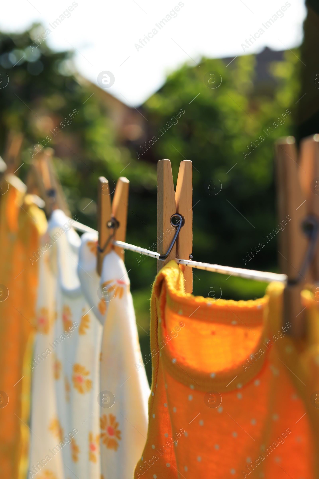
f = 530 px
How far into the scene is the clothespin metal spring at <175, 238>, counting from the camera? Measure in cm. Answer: 27.6
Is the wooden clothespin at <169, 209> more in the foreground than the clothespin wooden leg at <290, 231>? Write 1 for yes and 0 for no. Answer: 0
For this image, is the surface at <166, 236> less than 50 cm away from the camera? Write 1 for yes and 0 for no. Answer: 1
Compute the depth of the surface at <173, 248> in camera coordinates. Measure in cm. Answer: 27.8
